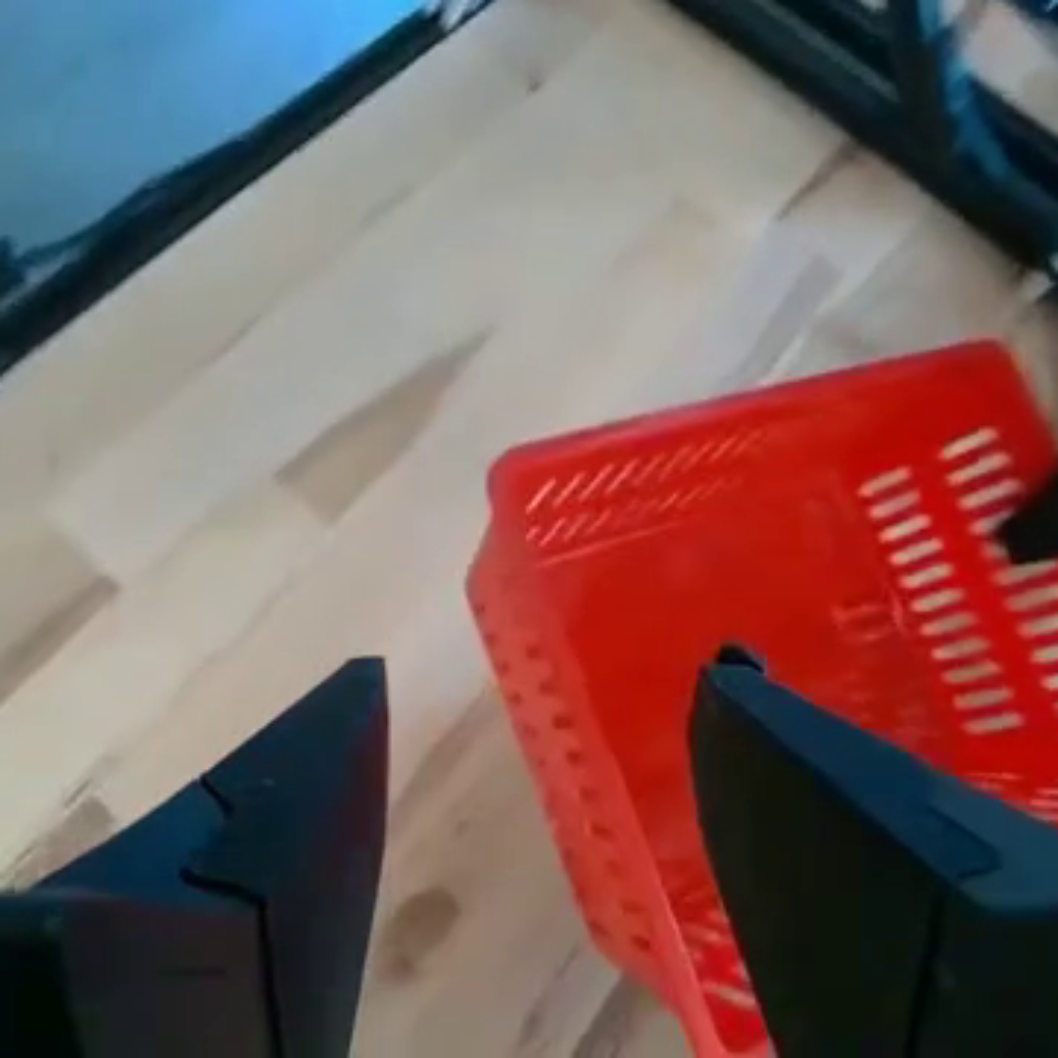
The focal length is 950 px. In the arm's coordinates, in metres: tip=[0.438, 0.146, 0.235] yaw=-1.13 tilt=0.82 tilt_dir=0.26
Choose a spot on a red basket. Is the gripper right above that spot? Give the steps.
Red basket: pixel (824, 615)
Spot straight below the gripper: (351, 884)
Offset right in the picture: about 0.131 m
Offset up in the picture: about 0.072 m
Picture right, in the arm's axes = (cos(yaw), sin(yaw)) = (cos(-1.13), sin(-1.13)) = (0.427, -0.904)
Picture up, in the arm's axes = (-sin(yaw), cos(yaw)) = (0.904, 0.427)
Move = offset right * picture right + offset up * picture up = 0.131 * (0.427, -0.904) + 0.072 * (0.904, 0.427) = (0.121, -0.088) m
Target = tip + move = (0.438, 0.146) + (0.121, -0.088) = (0.559, 0.058) m
Length of the move = sqrt(0.121^2 + (-0.088)^2) = 0.150 m
Lined up (within 0.02 m)? 0.150 >= 0.02, so no
